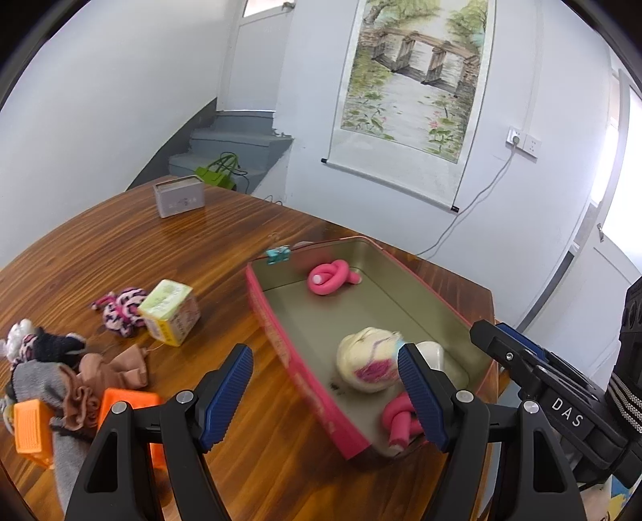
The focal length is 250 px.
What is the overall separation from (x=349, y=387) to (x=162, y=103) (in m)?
2.083

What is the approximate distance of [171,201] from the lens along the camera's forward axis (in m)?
0.422

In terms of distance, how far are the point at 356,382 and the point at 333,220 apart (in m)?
1.352

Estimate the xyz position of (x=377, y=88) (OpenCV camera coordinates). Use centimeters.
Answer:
(26.3, -96.8, 93.6)

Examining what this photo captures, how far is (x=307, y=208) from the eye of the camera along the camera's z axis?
153.5cm

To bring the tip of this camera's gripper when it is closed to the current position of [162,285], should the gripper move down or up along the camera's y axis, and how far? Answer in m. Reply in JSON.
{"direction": "up", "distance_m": 0.031}

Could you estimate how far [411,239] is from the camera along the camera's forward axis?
1.254 m

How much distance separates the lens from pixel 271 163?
1351 millimetres

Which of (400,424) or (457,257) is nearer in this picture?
(400,424)

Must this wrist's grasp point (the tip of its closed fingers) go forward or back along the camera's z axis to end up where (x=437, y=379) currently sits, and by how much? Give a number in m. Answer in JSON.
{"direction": "back", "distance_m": 0.048}

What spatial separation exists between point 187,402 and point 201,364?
173 mm

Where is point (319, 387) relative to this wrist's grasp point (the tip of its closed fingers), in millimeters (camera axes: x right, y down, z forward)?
(-3, 40, 33)

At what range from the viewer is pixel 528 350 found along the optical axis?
0.104 m

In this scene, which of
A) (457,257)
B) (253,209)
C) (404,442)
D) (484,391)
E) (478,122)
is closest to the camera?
(404,442)

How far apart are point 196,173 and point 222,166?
16.1cm

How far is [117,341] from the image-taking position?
0.674ft

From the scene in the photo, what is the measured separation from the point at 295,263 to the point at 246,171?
1.251 meters

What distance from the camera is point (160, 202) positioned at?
1.340 feet

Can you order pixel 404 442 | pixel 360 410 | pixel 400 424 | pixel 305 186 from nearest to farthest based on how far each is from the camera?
pixel 404 442, pixel 400 424, pixel 360 410, pixel 305 186

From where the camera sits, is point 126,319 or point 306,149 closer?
point 126,319

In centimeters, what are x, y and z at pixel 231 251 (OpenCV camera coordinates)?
(-14.9, -4.9, 37.3)

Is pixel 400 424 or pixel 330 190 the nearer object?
pixel 400 424

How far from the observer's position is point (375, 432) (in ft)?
0.619

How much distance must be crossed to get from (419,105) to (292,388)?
1242mm

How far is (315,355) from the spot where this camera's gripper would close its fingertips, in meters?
0.124

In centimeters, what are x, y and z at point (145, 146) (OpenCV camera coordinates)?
(-132.0, -100.3, 125.2)

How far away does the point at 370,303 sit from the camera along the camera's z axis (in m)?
0.321
